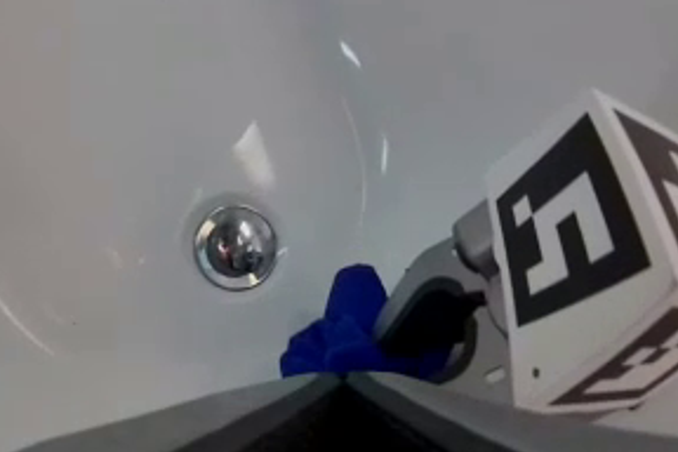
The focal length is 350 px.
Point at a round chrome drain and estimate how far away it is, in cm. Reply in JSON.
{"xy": [236, 250], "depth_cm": 26.3}
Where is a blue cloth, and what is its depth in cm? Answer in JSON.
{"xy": [335, 344], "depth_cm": 19.8}
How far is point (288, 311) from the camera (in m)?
0.269
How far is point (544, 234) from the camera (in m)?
0.111
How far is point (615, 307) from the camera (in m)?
0.082
